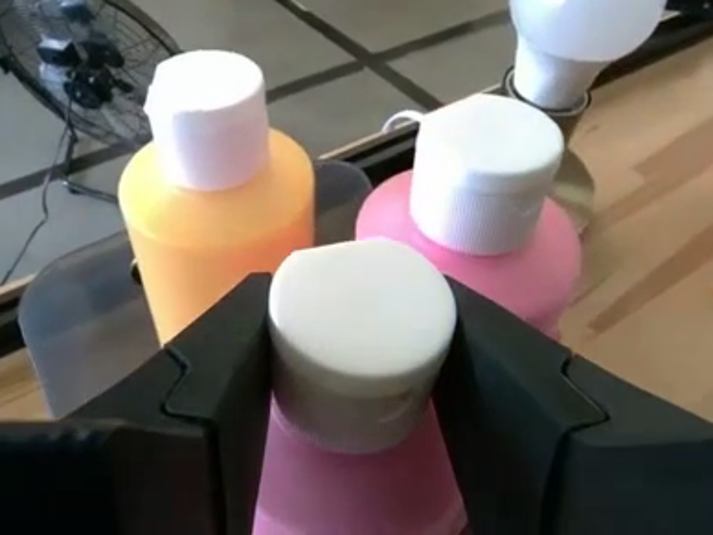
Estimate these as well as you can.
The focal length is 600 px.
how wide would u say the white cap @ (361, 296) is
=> ~2.4 centimeters
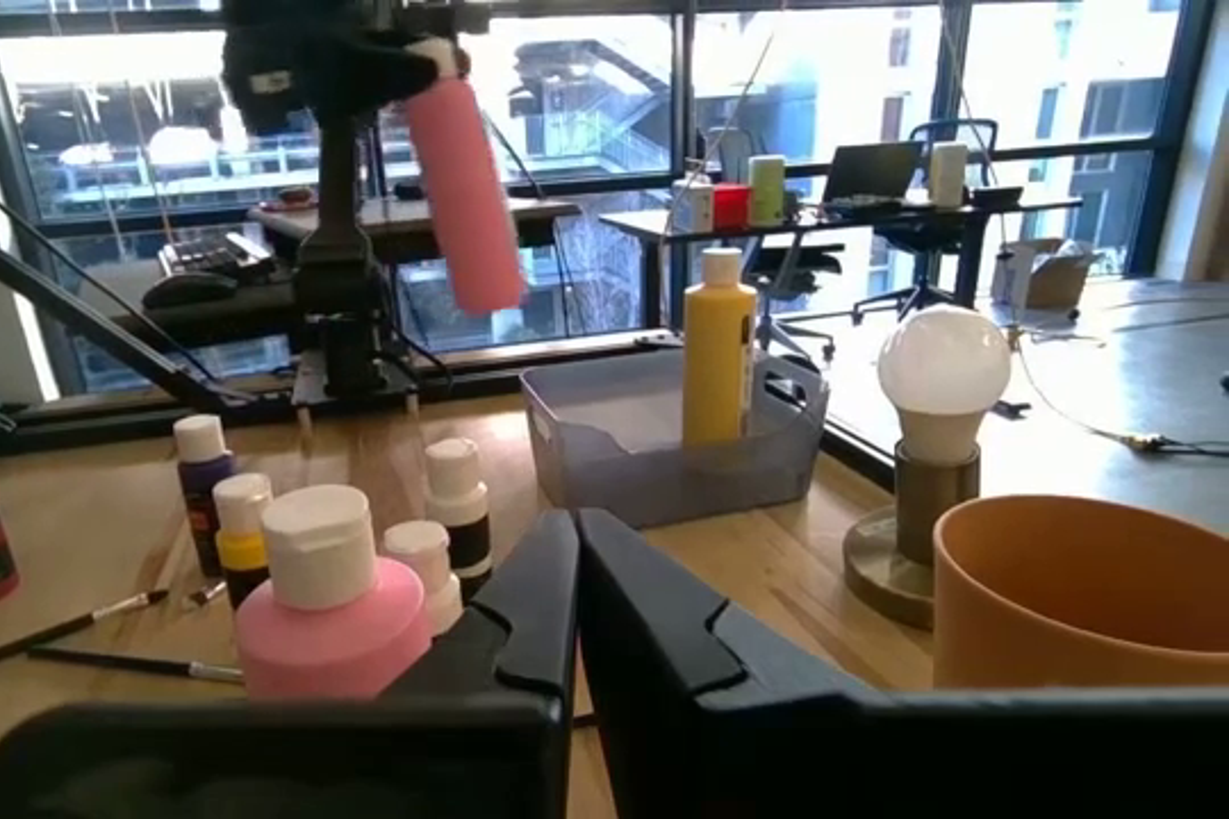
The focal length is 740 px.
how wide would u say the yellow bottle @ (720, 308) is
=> ~4.3 centimeters
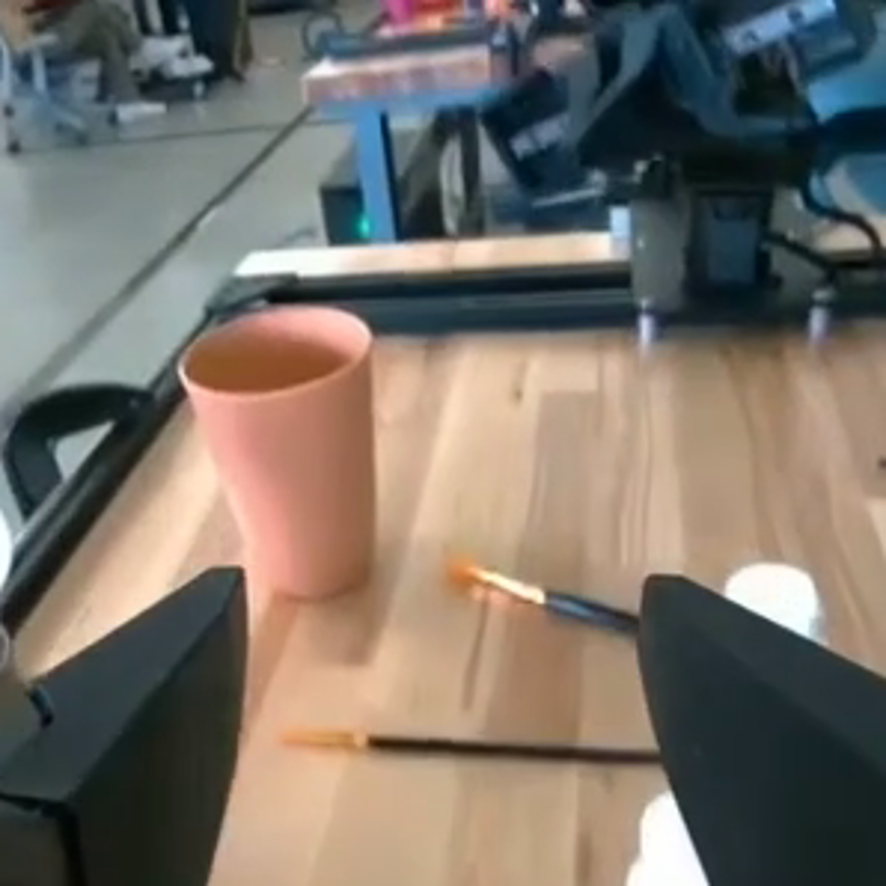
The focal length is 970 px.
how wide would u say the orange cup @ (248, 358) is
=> ~7.1 centimeters
